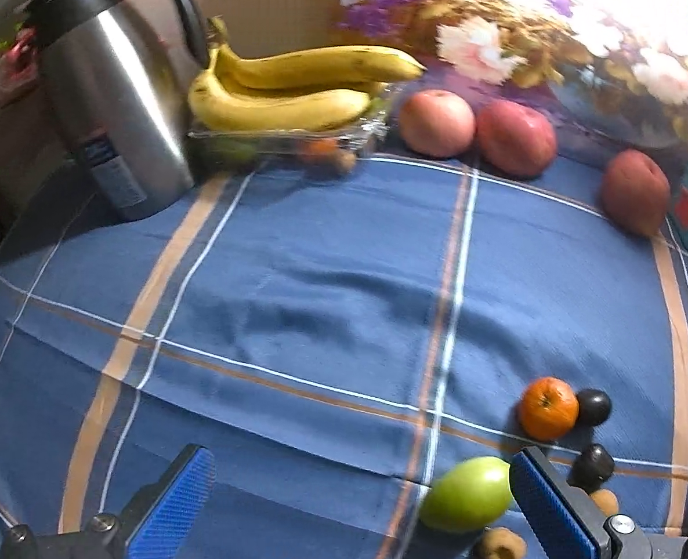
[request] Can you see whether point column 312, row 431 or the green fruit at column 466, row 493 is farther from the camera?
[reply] point column 312, row 431
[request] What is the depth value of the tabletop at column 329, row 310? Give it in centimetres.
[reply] 24.0 centimeters
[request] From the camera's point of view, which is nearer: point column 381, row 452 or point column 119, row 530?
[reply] point column 119, row 530
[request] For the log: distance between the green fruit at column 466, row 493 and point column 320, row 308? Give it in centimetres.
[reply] 15.0 centimeters
